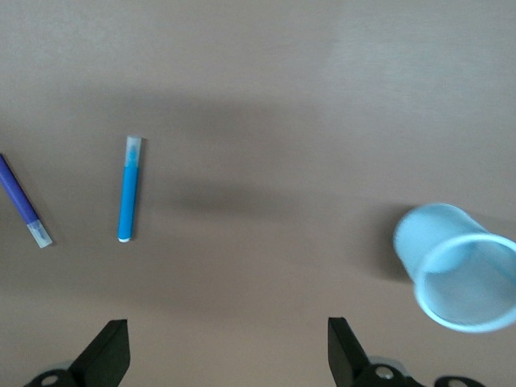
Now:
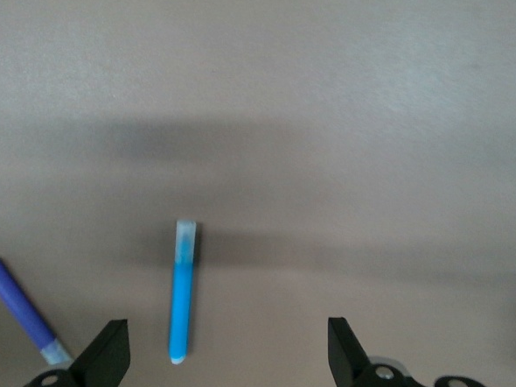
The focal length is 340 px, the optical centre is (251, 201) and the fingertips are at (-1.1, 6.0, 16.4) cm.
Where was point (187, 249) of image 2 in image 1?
[134, 156]
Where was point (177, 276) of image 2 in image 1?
[126, 176]
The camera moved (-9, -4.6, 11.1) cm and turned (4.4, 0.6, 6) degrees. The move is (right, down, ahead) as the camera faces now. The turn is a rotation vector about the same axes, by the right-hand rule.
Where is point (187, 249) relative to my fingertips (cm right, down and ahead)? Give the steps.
In image 1: (134, 156)
Lens distortion: small
Without the rotation = (134, 156) rotated by (-4.4, -0.6, -6) degrees = (128, 195)
Shift in x = 128 - 187 = -59 px
Pixels from centre = 128 - 251 = -123 px
Depth = (focal length * move right - pixels from centre * move ahead) / shift = (340 * (-9) - (-123) * 11.1) / (-59) = (-3060 - (-1365.3)) / (-59) = -1694.7 / (-59) = 28.7 cm
Right of the camera = (x - centre x) * depth / focal length = (187 - 251) * 28.7 / 340 = -5.4 cm
Down from the camera = (y - centre y) * depth / focal length = (249 - 201) * 28.7 / 340 = 4.1 cm
From the fingertips = (right, down, depth) - fingertips = (-5.4, 4.1, 28.7) - (-1.1, 6.0, 16.4) = (-4.3, -1.9, 12.3) cm
If I closed now, would that point be between the fingertips? no
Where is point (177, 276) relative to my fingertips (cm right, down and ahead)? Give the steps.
In image 1: (126, 176)
Lens distortion: small
Without the rotation = (126, 176) rotated by (-4.4, -0.6, -6) degrees = (122, 215)
Shift in y = 215 - 276 = -61 px
Pixels from centre = 215 - 201 = 14 px
Depth = (focal length * move down - pixels from centre * move ahead) / shift = (340 * (-4.6) - 14 * 11.1) / (-61) = (-1564 - 155.4) / (-61) = -1719.4 / (-61) = 28.2 cm
Right of the camera = (x - centre x) * depth / focal length = (177 - 251) * 28.2 / 340 = -6.1 cm
Down from the camera = (y - centre y) * depth / focal length = (276 - 201) * 28.2 / 340 = 6.2 cm
From the fingertips = (right, down, depth) - fingertips = (-6.1, 6.2, 28.2) - (-1.1, 6.0, 16.4) = (-5.0, 0.2, 11.8) cm
If I closed now, would that point be between the fingertips? no
